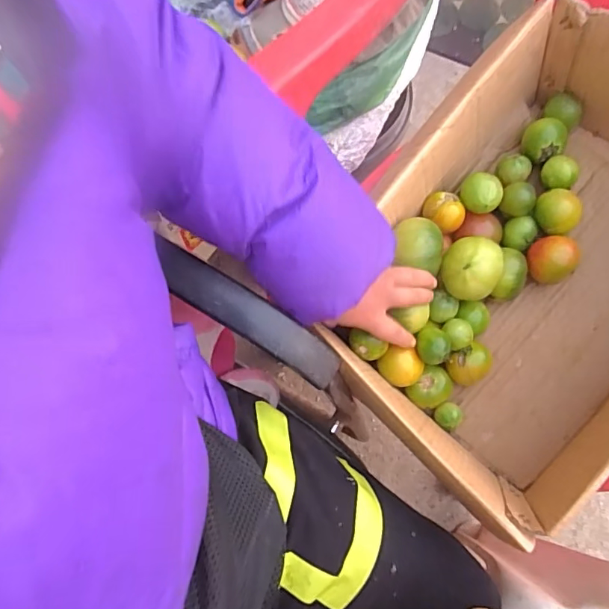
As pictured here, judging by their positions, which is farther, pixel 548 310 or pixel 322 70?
pixel 548 310

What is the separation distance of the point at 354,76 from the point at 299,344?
0.394m

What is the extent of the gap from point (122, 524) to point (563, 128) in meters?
0.588

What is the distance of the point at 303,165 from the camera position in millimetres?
373

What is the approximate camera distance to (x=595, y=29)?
483 millimetres

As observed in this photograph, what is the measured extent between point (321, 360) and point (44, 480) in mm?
294

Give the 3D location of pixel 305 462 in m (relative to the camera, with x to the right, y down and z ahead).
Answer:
(0.001, 0.150, 0.460)

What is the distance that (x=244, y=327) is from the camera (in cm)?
40.4

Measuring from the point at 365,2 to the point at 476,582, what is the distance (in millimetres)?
573

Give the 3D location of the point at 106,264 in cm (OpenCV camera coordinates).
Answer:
(-7.1, -1.4, 18.4)

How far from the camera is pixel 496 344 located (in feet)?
1.810

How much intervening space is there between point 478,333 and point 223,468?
0.321 metres

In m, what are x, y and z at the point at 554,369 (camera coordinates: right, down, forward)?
(0.279, 0.073, 0.533)

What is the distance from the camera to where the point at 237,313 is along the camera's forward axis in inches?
15.93

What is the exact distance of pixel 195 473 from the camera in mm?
234

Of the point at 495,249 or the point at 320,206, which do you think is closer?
the point at 320,206

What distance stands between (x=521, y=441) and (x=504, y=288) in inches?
6.81

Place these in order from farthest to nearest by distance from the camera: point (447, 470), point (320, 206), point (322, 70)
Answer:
1. point (322, 70)
2. point (447, 470)
3. point (320, 206)

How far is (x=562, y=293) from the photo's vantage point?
541 mm

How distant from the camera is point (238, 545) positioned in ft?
1.070

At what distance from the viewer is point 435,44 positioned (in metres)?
1.329

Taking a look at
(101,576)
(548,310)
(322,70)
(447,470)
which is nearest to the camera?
(101,576)

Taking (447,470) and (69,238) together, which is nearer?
(69,238)
